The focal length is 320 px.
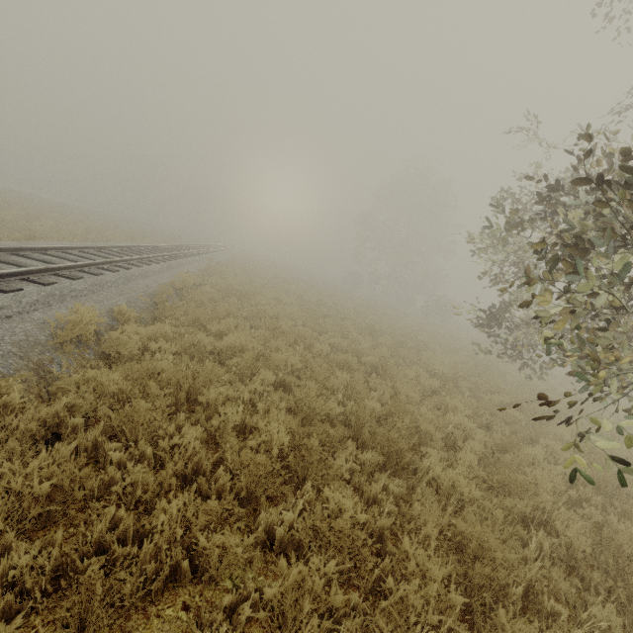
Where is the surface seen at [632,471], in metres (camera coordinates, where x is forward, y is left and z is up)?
(3.05, -3.05, -1.49)

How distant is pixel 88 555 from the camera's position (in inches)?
99.2

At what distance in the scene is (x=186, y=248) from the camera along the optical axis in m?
25.2

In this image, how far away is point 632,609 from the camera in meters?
3.49

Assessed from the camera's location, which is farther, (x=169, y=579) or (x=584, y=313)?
(x=584, y=313)

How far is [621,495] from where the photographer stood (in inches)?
234

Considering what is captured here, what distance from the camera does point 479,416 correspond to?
7.76 m

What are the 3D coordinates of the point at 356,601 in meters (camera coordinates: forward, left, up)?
(2.78, -0.35, -2.51)

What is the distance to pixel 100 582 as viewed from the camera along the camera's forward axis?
83.7 inches

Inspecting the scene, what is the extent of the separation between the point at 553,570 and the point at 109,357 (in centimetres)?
722

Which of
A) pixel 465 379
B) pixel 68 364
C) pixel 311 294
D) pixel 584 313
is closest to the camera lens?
pixel 584 313

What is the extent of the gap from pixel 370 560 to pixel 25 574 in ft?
9.03

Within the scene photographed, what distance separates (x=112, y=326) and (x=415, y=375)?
834cm

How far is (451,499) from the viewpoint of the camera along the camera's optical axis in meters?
4.18

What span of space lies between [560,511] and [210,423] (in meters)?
5.66

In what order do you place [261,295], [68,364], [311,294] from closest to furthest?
[68,364]
[261,295]
[311,294]

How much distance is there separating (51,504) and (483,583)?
411 cm

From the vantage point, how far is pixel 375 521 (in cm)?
373

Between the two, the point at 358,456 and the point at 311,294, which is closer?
the point at 358,456

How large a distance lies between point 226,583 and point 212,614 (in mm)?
457

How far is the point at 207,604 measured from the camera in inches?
102

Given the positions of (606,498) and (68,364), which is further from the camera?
(606,498)
